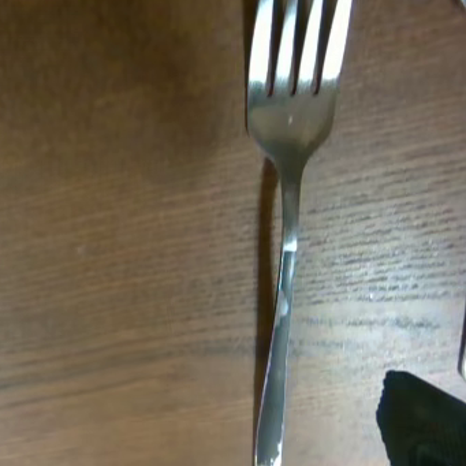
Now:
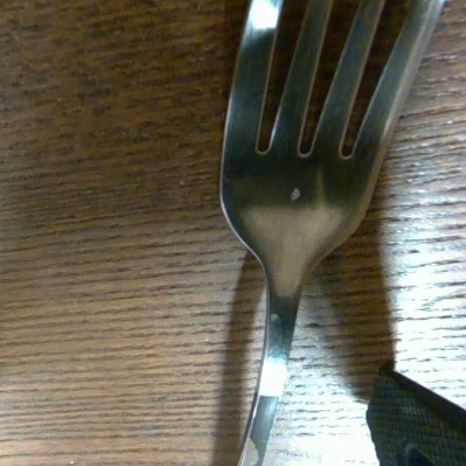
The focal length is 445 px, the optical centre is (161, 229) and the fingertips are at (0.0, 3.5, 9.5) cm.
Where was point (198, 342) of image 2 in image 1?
[241, 232]
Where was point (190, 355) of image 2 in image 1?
[236, 243]
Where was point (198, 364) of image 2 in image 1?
[242, 249]
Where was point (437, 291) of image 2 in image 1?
[385, 178]
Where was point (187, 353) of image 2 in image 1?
[234, 241]
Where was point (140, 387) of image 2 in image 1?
[205, 273]
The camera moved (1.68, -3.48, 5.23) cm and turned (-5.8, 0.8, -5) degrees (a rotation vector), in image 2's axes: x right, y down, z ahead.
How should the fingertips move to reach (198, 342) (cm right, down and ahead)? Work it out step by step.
In image 1: (241, 232)
Lens distortion: small
With the camera's turn undone = (241, 232) rotated by (5.8, -0.8, 5) degrees = (236, 194)
Shift in y = 194 − 342 = -148 px
Pixels from centre = 194 − 229 = -35 px
Depth = (focal length × move down − pixels from centre × move ahead) ÷ shift = (445 × (-3.48) − (-35) × 5.23) ÷ (-148) = (-1548.6 − (-183.05)) ÷ (-148) = -1365.55 ÷ (-148) = 9.2 cm
Right of the camera = (x − centre x) × depth ÷ focal length = (198 − 161) × 9.2 ÷ 445 = 0.8 cm
Down from the camera = (y − centre y) × depth ÷ focal length = (342 − 229) × 9.2 ÷ 445 = 2.3 cm
Offset = (right, down, depth) − fingertips = (0.8, 2.3, 9.2) − (0.0, 3.5, 9.5) = (0.8, -1.2, -0.3) cm
Between the fingers? maybe
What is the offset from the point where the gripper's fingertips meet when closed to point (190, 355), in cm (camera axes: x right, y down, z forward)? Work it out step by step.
In image 1: (236, 243)
Lens distortion: small
With the camera's turn undone = (236, 243) rotated by (5.8, -0.8, 5) degrees = (230, 204)
Shift in y = 204 − 355 = -151 px
Pixels from centre = 204 − 229 = -25 px
Depth = (focal length × move down − pixels from centre × move ahead) ÷ shift = (445 × (-3.48) − (-25) × 5.23) ÷ (-151) = (-1548.6 − (-130.75)) ÷ (-151) = -1417.85 ÷ (-151) = 9.4 cm
Right of the camera = (x − centre x) × depth ÷ focal length = (190 − 161) × 9.4 ÷ 445 = 0.6 cm
Down from the camera = (y − centre y) × depth ÷ focal length = (355 − 229) × 9.4 ÷ 445 = 2.7 cm
Offset = (right, down, depth) − fingertips = (0.6, 2.7, 9.4) − (0.0, 3.5, 9.5) = (0.6, -0.8, -0.1) cm
Between the fingers? yes
